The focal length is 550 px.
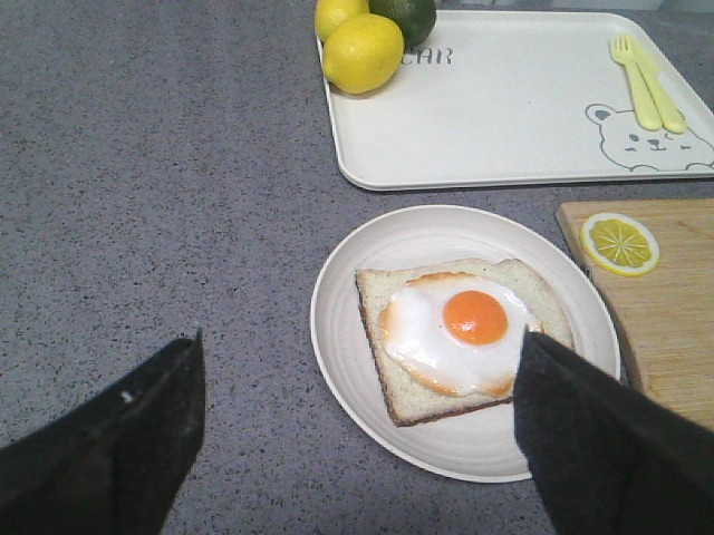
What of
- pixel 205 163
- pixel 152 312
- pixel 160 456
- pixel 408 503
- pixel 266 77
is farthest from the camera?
pixel 266 77

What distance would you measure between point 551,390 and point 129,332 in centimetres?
31.9

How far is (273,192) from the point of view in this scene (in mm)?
443

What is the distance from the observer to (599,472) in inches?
3.20

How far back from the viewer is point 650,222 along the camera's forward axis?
436mm

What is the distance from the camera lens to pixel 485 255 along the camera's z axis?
0.409m

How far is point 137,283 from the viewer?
378mm

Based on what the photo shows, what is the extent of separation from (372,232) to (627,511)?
328 mm

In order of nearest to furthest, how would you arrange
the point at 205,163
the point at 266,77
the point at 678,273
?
the point at 678,273
the point at 205,163
the point at 266,77

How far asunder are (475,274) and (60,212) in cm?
30.8

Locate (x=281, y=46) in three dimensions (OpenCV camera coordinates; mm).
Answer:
(-79, -203, 568)

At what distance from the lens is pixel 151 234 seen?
15.94 inches

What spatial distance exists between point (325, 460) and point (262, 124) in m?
0.298

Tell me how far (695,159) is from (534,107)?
153mm

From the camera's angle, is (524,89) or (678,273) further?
(524,89)

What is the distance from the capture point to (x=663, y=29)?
0.667 m

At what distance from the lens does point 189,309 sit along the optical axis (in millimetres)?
369

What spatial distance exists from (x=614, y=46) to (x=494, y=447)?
19.34 inches

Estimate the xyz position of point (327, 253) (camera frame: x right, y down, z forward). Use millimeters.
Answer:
(-23, 8, 410)

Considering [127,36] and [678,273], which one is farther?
[127,36]

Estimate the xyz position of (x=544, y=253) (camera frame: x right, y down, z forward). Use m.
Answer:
(0.135, 0.008, 0.397)

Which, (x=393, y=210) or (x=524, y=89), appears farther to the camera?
(x=524, y=89)

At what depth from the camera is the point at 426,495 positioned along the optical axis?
31.2 centimetres
